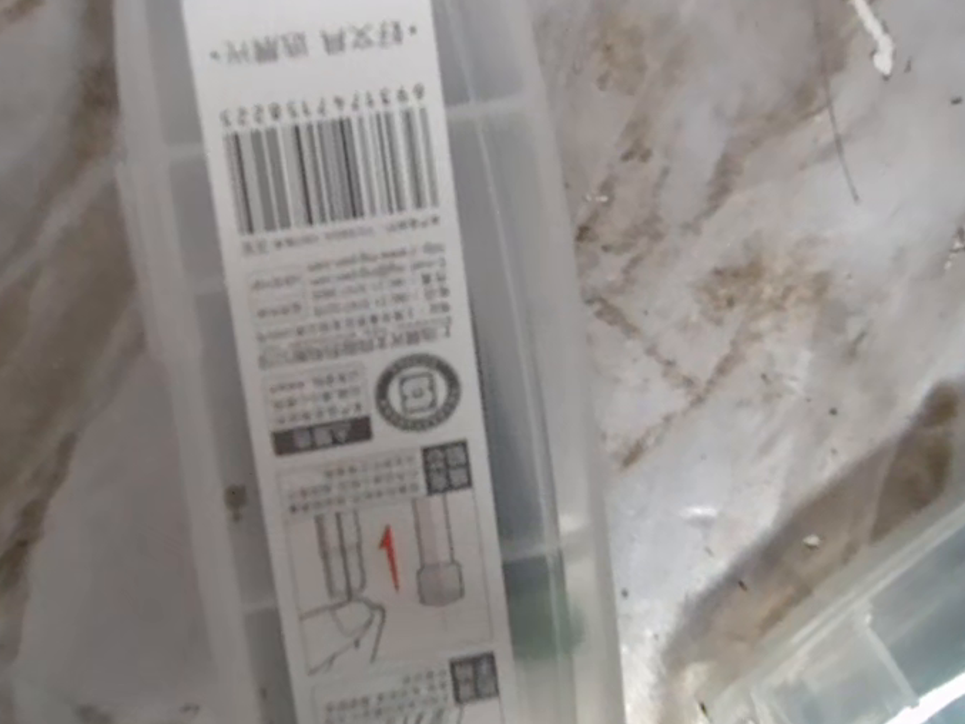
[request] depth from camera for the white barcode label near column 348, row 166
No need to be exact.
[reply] 11 cm
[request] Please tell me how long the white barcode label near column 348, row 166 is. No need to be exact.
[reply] 2 cm
